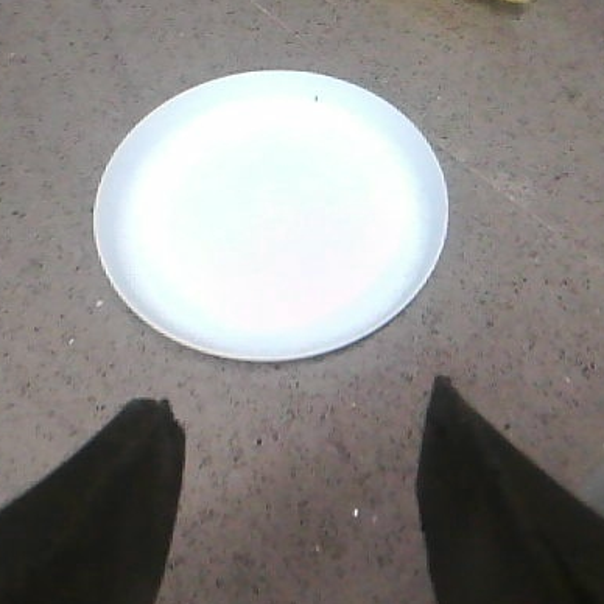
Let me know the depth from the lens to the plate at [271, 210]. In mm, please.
415 millimeters
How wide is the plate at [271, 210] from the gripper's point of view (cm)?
18.2 centimeters
